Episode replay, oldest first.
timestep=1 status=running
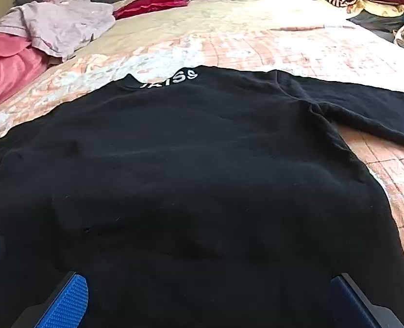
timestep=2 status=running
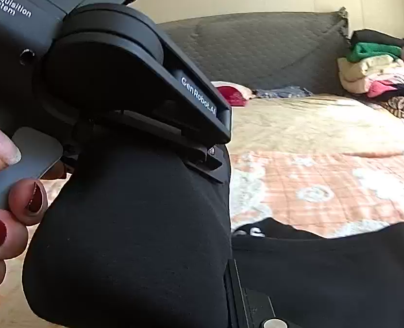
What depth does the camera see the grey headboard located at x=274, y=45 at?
About 1.918m.
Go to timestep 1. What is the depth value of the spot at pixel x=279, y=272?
About 0.184m.
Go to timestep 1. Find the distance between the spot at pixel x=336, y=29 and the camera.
About 0.709m.
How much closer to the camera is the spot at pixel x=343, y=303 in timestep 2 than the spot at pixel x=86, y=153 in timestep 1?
0.124m.
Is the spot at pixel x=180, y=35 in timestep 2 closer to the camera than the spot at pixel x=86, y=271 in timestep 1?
No.
